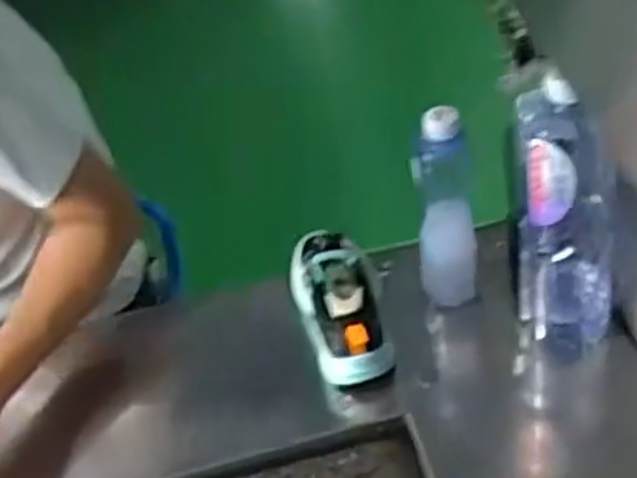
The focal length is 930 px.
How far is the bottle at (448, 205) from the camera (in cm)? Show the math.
Endpoints: (435, 105), (453, 307)
Physical size ≈ 20.0 cm
Apparent size = √((453 - 435)² + (307 - 105)²) = 203 px
Distance from the camera = focal length × physical size / apparent size = 930 × 20.0 / 203 = 91.6 cm
